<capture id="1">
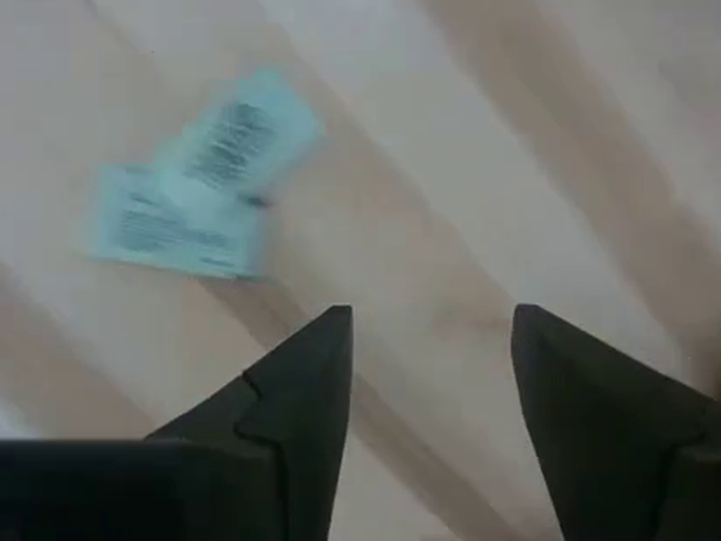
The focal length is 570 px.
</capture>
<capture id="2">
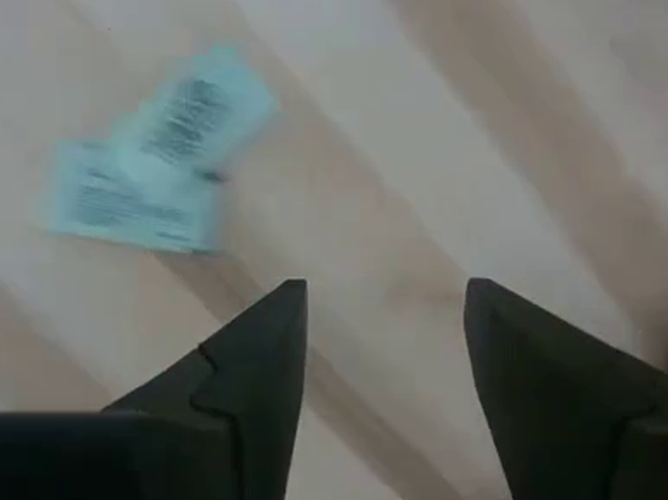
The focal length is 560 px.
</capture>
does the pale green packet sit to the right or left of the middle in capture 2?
left

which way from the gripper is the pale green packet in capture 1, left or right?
left

